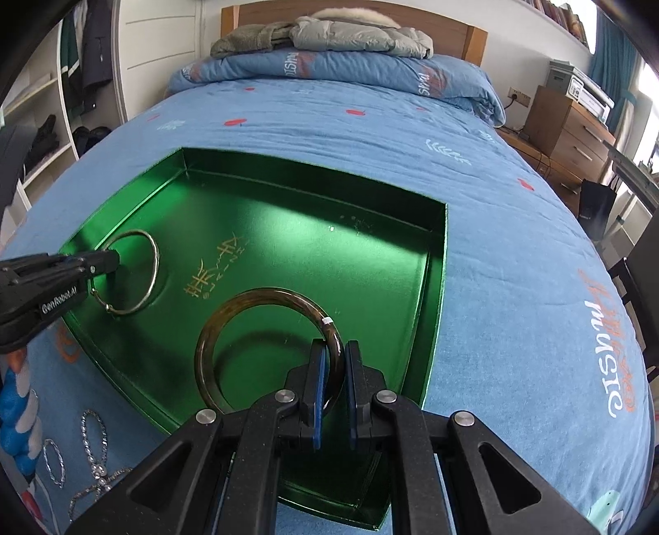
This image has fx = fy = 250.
1. What is the distance between the camera and the bedsheet near x=515, y=247?
(1) 22.9 cm (2) 9.5 cm (3) 6.1 cm (4) 14.8 cm
1
2. Along the camera's viewing axis, how much farther is the spot at x=336, y=90 than the spot at x=248, y=447?
(1) 36.3 cm (2) 57.9 cm
2
3. How far back from the lens is the spot at x=510, y=105?
(1) 49.4 cm (2) 23.3 cm (3) 104.8 cm (4) 11.0 cm
3
4. Estimate the distance that separates the bedsheet near x=515, y=247 and the spot at x=428, y=76.
(1) 45.4 cm (2) 96.0 cm
2
5. Let me know the depth of the spot at x=259, y=222.
(1) 11.1 cm (2) 20.3 cm (3) 6.0 cm (4) 37.4 cm
2
